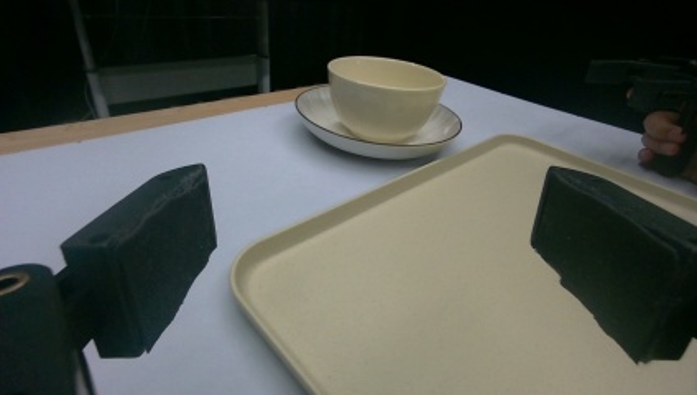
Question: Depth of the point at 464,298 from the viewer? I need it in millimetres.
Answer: 212 millimetres

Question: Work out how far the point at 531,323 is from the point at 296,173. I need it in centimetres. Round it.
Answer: 21 centimetres

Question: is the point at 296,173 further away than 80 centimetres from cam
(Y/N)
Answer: N

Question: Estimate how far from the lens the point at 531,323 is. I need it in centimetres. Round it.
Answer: 20 centimetres

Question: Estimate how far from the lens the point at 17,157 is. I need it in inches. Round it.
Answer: 12 inches

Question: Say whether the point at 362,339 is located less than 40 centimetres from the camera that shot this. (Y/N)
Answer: Y

